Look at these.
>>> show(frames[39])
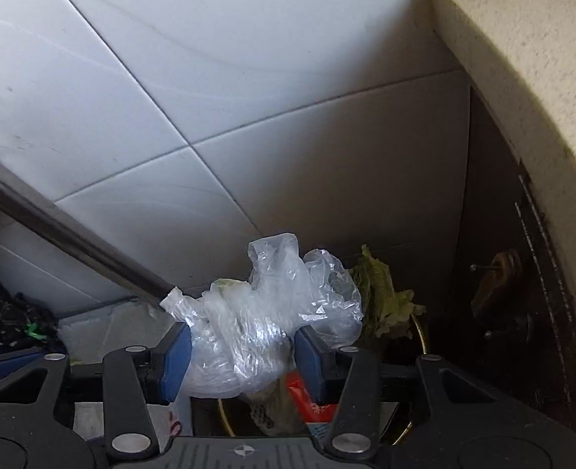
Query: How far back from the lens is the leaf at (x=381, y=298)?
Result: 34.1 cm.
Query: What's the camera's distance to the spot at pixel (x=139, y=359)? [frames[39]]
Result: 9.3 cm.
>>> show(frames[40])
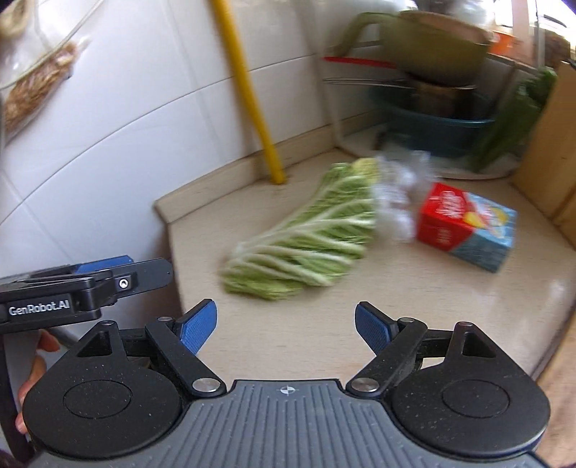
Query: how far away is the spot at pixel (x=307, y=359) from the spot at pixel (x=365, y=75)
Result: 42.6 cm.
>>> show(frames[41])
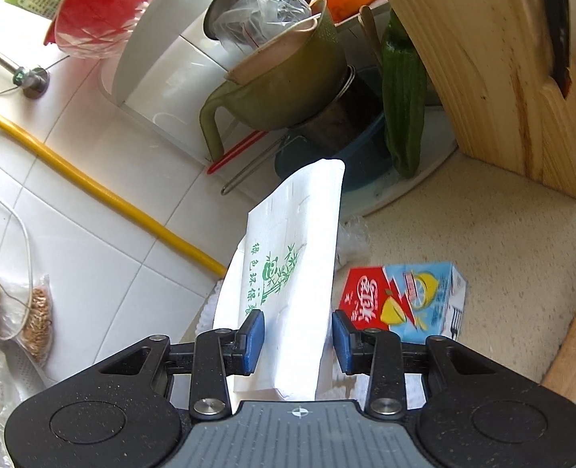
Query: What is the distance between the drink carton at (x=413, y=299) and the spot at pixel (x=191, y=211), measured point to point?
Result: 36.0 cm.
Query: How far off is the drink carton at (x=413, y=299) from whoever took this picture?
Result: 21.4 cm.
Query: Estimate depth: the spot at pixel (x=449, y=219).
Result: 27.0 cm.
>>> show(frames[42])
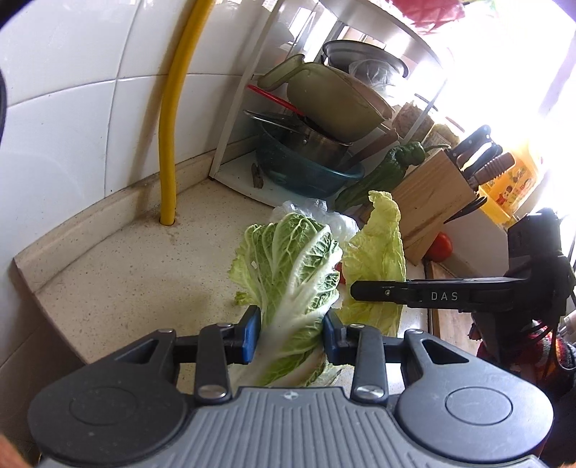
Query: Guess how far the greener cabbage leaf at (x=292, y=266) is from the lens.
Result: 14.2 cm.
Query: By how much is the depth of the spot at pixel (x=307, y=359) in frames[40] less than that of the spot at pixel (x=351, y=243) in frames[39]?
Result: 20.4 cm.
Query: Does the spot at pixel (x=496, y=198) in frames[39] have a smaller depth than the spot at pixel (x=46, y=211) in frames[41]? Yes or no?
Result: Yes.
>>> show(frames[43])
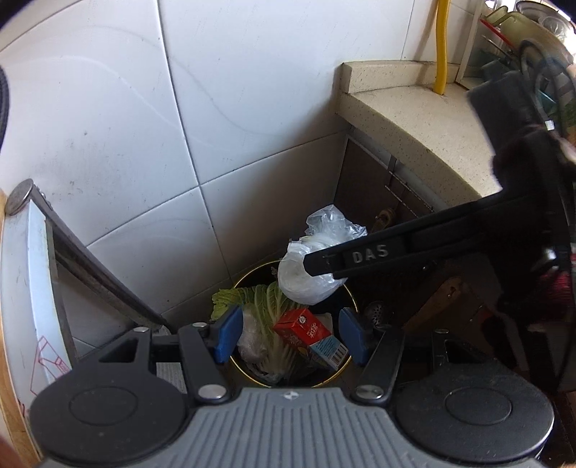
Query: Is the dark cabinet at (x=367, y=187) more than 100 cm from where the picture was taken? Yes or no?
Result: No.
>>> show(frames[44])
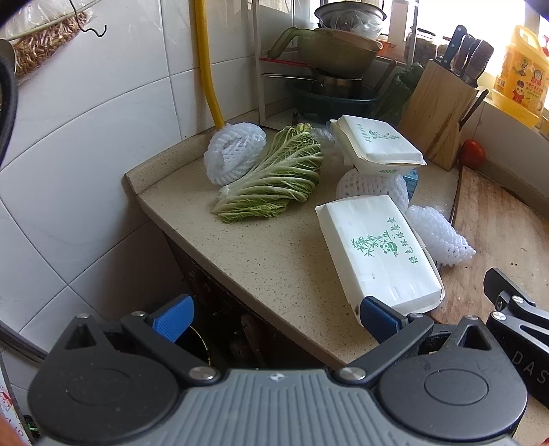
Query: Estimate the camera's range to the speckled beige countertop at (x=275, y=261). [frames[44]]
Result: 29.5 cm.
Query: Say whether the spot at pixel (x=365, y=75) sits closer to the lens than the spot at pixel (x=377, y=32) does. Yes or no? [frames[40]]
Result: No.
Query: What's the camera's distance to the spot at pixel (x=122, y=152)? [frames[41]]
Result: 39.1 cm.
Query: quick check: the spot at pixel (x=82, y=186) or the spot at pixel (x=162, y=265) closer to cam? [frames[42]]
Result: The spot at pixel (x=82, y=186).
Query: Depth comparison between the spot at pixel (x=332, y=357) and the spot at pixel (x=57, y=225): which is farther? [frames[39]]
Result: The spot at pixel (x=57, y=225).
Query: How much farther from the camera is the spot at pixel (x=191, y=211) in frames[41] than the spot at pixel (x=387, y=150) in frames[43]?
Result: 16.7 cm.
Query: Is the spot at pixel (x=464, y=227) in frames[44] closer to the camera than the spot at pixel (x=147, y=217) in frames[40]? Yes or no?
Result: Yes.
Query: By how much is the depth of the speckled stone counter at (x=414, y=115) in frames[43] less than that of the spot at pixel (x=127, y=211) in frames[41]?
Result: 12.3 cm.
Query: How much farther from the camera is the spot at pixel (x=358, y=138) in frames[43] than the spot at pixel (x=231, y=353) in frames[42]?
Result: 25.2 cm.
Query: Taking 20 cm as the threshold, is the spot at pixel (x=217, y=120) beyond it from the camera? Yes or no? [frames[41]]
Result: Yes.
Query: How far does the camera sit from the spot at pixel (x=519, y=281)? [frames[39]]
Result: 20.8 cm.
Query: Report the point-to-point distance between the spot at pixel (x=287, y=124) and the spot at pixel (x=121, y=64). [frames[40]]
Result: 27.3 cm.
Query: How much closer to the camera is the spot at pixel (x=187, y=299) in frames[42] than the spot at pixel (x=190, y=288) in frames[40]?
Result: 5.2 cm.
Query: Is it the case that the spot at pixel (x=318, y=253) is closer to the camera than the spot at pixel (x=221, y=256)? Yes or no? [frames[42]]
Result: Yes.
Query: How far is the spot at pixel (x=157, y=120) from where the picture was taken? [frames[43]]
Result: 19.8 cm.
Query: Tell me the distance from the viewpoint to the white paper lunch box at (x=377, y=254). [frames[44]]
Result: 25.0 cm.
